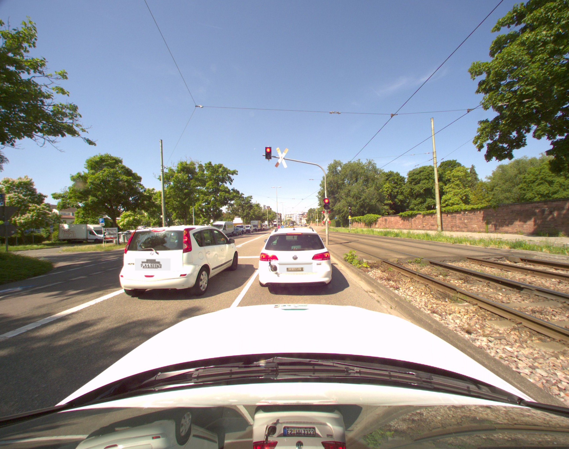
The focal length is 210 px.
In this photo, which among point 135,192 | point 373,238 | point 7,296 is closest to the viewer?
point 7,296

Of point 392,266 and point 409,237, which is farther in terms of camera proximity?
point 409,237

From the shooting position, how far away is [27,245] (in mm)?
29883

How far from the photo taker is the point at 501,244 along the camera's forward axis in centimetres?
890

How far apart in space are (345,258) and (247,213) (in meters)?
49.0

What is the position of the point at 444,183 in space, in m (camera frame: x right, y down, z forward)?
(53.55, -13.37, 73.19)

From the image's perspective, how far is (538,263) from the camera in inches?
266

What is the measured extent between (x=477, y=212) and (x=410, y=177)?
70822 mm

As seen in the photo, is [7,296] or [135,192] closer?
[7,296]

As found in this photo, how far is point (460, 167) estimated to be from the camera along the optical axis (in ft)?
221

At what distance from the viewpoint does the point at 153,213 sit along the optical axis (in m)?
59.4

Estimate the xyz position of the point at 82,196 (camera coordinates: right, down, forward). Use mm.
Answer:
(-20402, -2607, 21119)

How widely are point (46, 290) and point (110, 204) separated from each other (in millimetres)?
22506

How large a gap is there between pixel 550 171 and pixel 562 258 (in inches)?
332

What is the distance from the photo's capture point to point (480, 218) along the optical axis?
53.8 feet

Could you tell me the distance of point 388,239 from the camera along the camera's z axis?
16.1 meters

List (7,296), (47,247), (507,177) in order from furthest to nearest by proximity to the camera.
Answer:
(507,177), (47,247), (7,296)

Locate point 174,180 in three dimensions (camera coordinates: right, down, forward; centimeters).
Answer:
(-1285, -479, 2408)

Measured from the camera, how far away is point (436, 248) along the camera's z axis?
1017 cm

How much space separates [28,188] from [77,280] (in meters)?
37.2

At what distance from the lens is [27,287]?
6392mm

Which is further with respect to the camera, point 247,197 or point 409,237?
point 247,197

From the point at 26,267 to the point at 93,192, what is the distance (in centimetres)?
1790
